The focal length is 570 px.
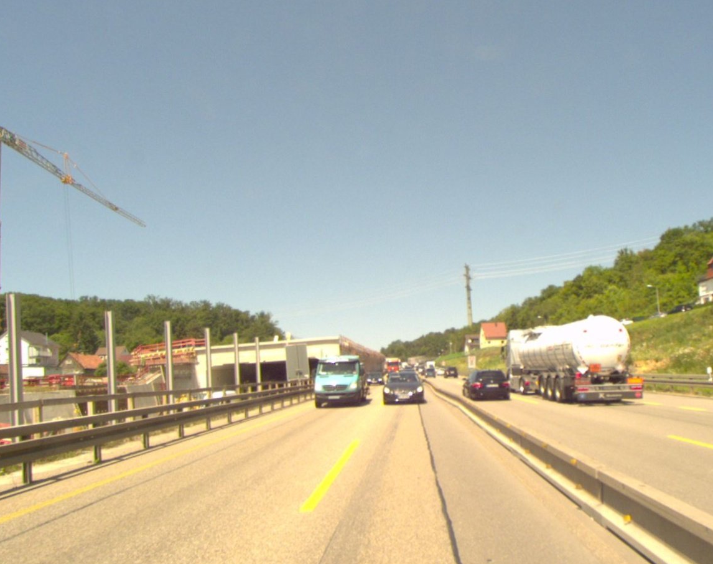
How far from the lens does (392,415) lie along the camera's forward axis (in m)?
19.3

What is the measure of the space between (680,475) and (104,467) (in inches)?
398

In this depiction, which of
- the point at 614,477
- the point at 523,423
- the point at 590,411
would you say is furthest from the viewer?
the point at 590,411

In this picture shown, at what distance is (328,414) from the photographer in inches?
847

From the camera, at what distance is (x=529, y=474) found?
7709mm

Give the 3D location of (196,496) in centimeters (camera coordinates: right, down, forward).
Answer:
(-219, 299, 772)

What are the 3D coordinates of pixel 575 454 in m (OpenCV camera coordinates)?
(3.96, 3.09, 9.54)

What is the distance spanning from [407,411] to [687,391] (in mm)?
14714

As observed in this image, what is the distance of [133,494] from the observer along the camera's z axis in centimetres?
824

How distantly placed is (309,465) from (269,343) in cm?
6765

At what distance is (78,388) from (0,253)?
56.9 feet

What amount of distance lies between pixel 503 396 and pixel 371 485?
16.5 meters

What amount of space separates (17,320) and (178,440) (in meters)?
5.61

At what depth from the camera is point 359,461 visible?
997 centimetres

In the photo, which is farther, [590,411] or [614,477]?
[590,411]

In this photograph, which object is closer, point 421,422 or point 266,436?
point 266,436

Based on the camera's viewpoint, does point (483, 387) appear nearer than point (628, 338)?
No

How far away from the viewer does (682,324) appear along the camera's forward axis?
195 ft

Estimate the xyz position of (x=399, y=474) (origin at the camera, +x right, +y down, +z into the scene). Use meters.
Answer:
(0.69, 3.04, 8.60)

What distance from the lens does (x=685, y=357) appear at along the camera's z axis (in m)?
33.2

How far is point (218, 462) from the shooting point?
426 inches

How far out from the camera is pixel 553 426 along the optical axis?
1424cm

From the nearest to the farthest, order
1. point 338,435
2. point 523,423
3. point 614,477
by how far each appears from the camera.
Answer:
point 614,477 → point 338,435 → point 523,423
